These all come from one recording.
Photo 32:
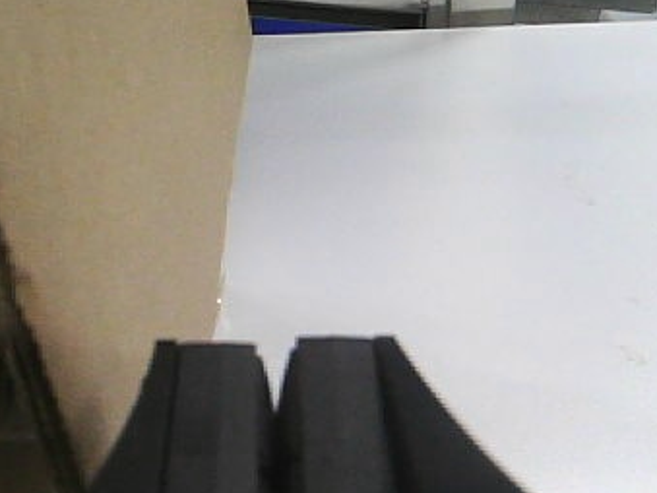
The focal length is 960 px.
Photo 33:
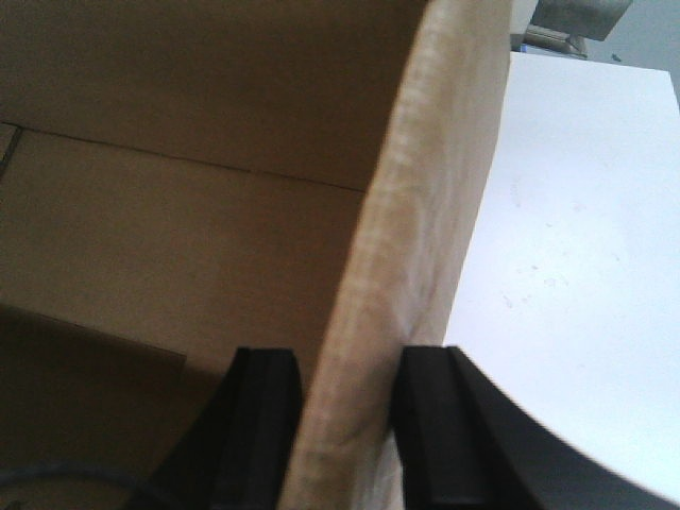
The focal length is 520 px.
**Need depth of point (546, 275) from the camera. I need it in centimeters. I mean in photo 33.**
50.2

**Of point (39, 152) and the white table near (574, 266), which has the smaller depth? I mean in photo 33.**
point (39, 152)

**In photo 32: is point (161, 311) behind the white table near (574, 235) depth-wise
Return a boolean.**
false

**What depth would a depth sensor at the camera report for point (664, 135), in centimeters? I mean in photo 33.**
60.8

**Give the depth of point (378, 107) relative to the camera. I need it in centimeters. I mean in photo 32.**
57.5

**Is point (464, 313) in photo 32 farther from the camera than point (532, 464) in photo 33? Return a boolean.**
true

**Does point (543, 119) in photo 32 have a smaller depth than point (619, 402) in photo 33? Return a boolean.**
false

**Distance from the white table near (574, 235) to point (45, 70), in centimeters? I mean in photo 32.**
37.2

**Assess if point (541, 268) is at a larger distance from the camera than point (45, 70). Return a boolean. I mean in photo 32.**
true

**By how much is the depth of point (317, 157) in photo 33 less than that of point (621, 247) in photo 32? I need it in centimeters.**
12.6

